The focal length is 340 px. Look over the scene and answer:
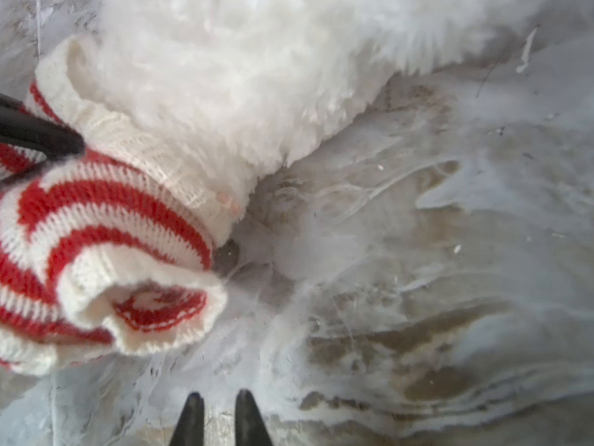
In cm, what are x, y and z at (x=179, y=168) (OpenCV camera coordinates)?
(-3.7, -1.6, 10.1)

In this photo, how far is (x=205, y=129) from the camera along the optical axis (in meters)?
0.108

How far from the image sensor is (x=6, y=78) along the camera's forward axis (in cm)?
26.5

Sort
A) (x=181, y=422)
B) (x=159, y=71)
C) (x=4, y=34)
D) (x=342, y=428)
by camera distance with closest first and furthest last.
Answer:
(x=181, y=422), (x=159, y=71), (x=342, y=428), (x=4, y=34)

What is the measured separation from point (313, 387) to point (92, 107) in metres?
0.123

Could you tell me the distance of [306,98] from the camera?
0.351 feet

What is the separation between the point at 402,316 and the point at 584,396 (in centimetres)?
4.9

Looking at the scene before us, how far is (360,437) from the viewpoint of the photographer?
0.428 feet

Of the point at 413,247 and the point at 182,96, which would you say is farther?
the point at 413,247

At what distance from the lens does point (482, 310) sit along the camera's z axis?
0.133m

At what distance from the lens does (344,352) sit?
0.454 feet

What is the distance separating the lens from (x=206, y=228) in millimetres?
114

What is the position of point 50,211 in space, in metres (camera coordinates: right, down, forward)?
(-0.064, -0.003, 0.078)

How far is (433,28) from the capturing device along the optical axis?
0.348 ft

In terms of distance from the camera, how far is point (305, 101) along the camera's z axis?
4.25 inches

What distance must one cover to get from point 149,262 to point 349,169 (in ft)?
0.323

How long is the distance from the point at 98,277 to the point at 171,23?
72 mm

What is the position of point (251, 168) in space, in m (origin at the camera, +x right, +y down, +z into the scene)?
(-0.017, -0.019, 0.124)

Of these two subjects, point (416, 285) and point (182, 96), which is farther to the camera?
point (416, 285)

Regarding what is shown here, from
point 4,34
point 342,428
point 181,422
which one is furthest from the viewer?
point 4,34

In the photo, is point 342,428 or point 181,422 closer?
point 181,422

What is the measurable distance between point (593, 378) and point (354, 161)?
0.096 m
